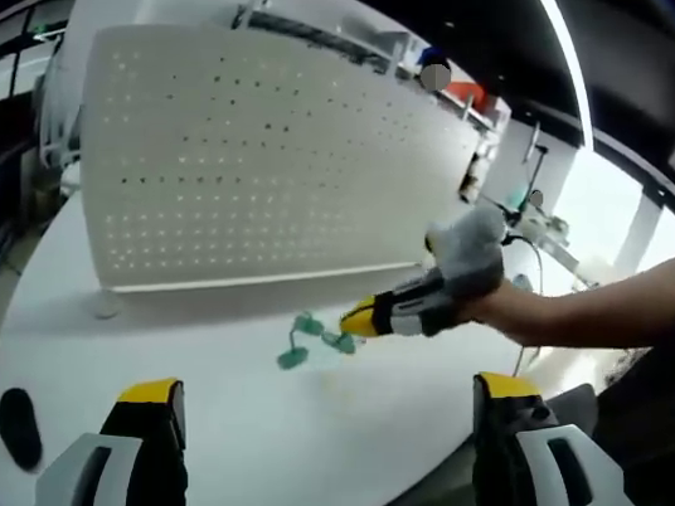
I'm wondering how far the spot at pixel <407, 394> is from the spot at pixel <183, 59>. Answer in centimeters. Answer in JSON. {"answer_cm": 50.5}
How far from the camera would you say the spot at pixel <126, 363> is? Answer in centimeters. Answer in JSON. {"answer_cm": 22.8}
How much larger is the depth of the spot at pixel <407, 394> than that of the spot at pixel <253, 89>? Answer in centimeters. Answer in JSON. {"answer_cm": 6.0}
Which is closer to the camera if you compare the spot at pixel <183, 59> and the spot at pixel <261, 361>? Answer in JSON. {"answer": "spot at pixel <183, 59>"}
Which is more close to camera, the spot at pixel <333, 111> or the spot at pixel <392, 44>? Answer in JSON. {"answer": "spot at pixel <333, 111>"}
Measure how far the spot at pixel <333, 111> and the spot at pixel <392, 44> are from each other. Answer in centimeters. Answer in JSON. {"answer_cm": 291.7}
